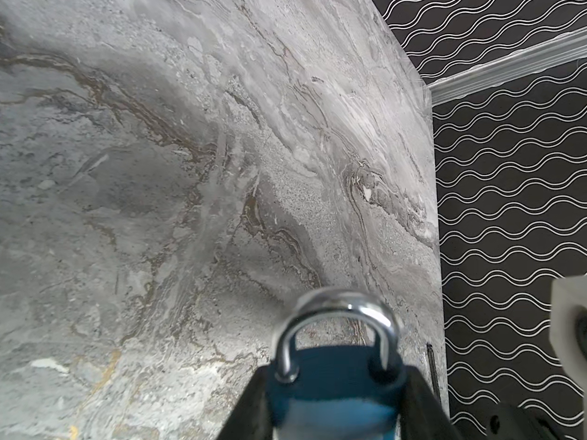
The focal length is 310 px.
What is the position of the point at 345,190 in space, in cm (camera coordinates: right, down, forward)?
(6.3, -3.3, 36.5)

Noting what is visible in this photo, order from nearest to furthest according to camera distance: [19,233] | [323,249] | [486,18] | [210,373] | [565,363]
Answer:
[565,363], [19,233], [210,373], [323,249], [486,18]

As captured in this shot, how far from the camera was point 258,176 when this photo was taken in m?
0.267

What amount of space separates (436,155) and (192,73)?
625mm

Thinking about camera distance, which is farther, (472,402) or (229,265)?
(472,402)

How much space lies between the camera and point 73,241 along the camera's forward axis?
17.5cm

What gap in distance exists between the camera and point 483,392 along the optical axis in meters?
0.544

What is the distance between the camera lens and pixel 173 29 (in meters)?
0.225

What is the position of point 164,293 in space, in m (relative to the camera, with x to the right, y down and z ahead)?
(-0.075, 0.041, 0.205)

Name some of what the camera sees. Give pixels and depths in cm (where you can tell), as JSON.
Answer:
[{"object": "blue padlock", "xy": [337, 407], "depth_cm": 7.8}, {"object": "silver shackle", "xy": [337, 319]}]

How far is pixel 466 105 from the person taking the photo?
668 mm

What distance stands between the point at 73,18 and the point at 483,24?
2.094 feet

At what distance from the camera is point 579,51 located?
51.8 centimetres

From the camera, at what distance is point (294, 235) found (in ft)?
0.958

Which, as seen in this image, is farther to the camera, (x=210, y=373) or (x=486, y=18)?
(x=486, y=18)

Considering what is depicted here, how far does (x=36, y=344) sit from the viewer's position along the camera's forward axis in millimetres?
163

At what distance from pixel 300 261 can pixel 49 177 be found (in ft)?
0.604

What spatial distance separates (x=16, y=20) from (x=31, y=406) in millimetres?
166
